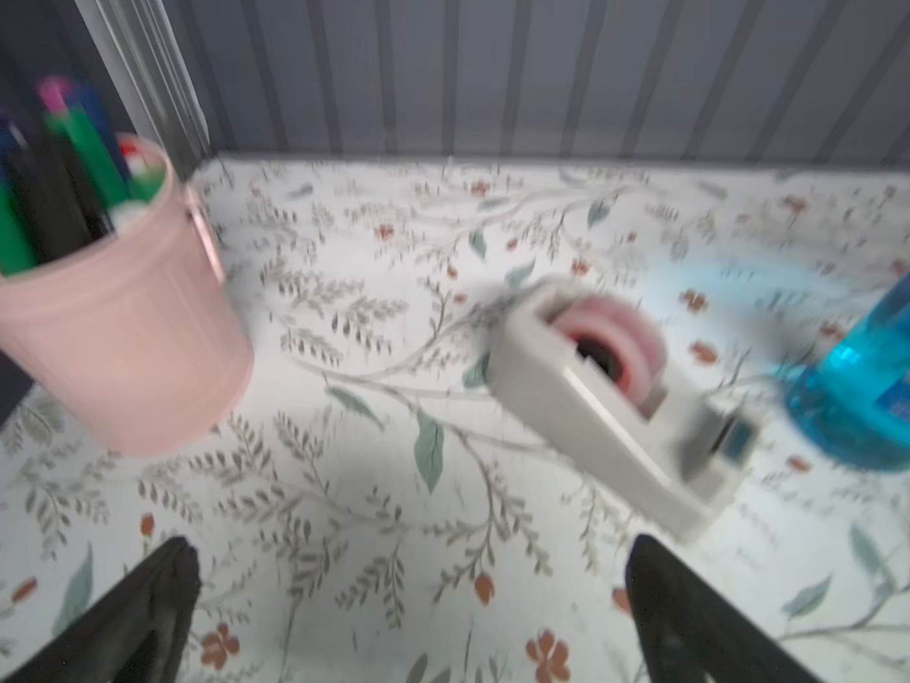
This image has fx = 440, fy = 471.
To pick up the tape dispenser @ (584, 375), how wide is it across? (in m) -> Somewhere near 0.064 m.
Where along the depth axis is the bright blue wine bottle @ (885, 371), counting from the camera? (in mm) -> I'd say 180 mm.
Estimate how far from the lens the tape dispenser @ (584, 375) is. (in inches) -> I'd say 7.6 in.
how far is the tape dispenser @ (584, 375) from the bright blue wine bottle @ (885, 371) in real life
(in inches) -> Straight line: 4.7 in.
